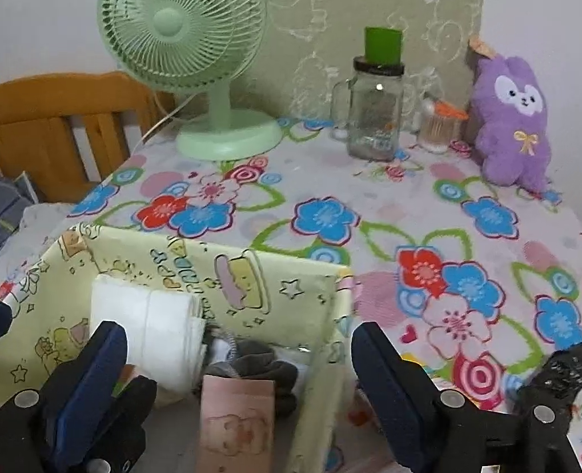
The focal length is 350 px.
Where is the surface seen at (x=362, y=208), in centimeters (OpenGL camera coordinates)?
(8.3, 3.2, -40.1)

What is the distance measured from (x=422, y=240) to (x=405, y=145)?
0.236m

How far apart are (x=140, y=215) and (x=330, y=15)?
0.431m

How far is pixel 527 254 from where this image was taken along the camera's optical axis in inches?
13.52

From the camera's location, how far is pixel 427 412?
0.075m

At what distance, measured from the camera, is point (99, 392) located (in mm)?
79

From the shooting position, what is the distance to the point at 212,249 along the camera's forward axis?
20.2 centimetres

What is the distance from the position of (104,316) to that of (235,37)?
0.328 metres

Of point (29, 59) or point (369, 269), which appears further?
point (29, 59)

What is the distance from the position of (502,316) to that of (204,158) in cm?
43.0

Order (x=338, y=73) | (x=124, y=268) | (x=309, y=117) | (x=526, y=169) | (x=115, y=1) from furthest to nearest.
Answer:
(x=309, y=117)
(x=338, y=73)
(x=526, y=169)
(x=115, y=1)
(x=124, y=268)

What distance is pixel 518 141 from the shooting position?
1.382 ft

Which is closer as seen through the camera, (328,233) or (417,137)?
(328,233)

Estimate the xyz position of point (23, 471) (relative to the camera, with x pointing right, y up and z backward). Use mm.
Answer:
(-50, -47, -42)

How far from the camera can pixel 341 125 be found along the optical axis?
0.590 m

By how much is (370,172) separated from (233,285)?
0.315m

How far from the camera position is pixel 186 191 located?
427mm

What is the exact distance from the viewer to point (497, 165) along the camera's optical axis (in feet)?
1.452

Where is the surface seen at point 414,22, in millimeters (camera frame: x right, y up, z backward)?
(214, 340, -470)

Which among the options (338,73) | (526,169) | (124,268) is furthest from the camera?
(338,73)

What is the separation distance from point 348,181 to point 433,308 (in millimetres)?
213

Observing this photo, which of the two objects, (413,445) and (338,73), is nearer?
(413,445)

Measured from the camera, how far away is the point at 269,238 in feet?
1.181
